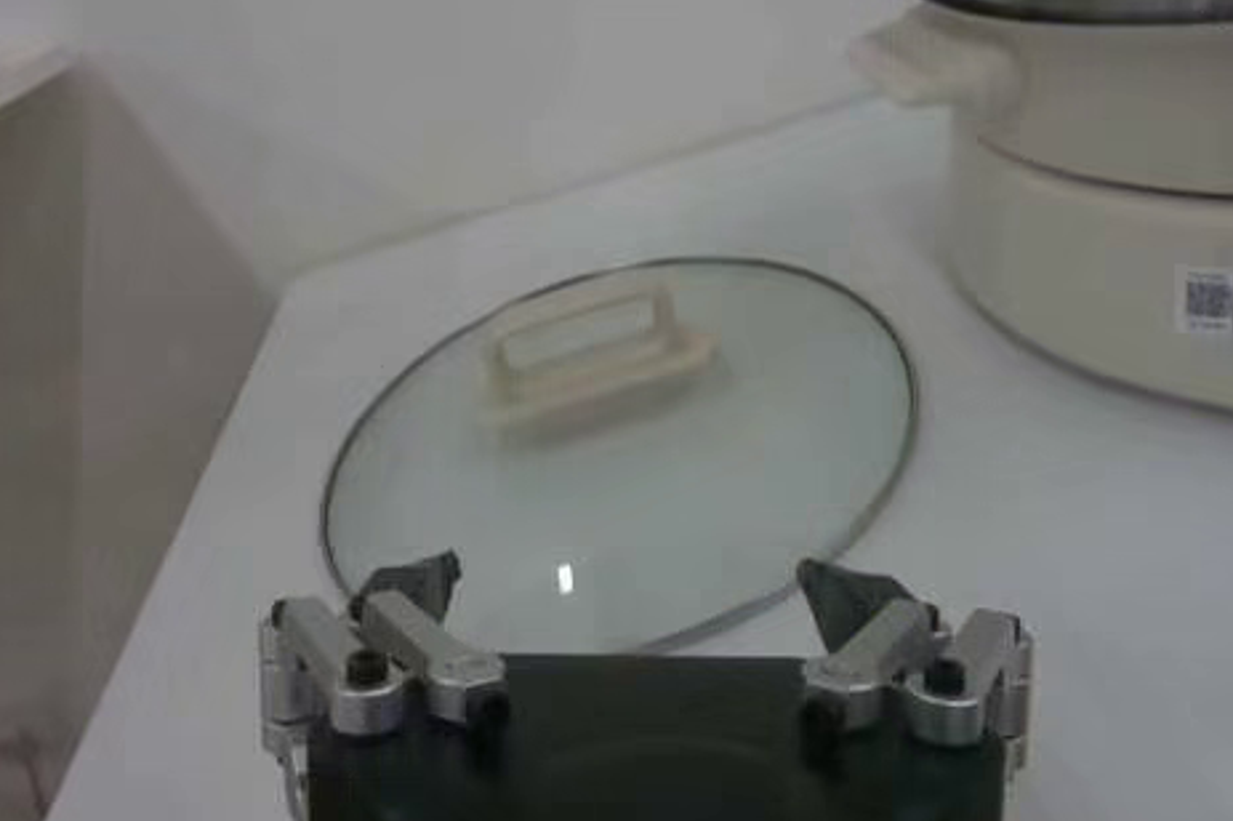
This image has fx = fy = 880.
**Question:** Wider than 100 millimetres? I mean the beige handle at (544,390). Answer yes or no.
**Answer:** no

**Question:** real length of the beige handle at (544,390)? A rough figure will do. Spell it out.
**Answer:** eighty-nine millimetres

